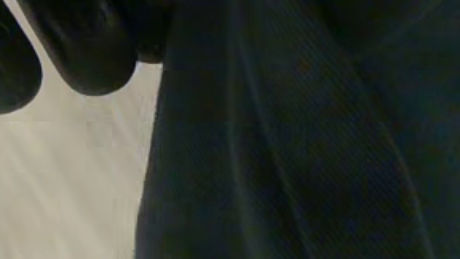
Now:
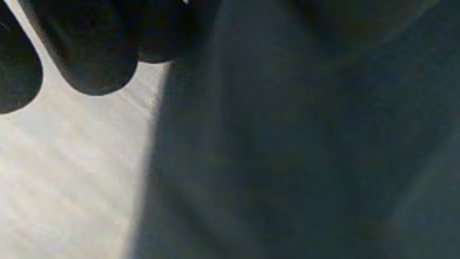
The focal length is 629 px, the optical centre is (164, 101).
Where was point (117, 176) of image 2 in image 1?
[47, 154]
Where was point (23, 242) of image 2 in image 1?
out of view
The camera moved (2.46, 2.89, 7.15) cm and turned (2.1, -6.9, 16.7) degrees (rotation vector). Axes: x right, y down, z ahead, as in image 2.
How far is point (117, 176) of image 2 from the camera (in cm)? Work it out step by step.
Match in image 1: (47, 154)
Lens distortion: small
With the camera's turn undone = (47, 154) rotated by (-2.1, 6.9, -16.7) degrees = (146, 196)
Parallax in x = 146 - 117 = 29 px
Pixels from centre = 146 - 164 = -18 px
Depth = (focal length · move right - pixels from centre · move ahead) / parallax = (629 · 2.46 - (-18) · 7.15) / 29 = (1547.34 - (-128.7)) / 29 = 1676.04 / 29 = 57.8 cm
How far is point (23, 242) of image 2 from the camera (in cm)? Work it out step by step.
Match in image 1: out of view, so can't triangulate
Depth by eye ≈ 55.2 cm
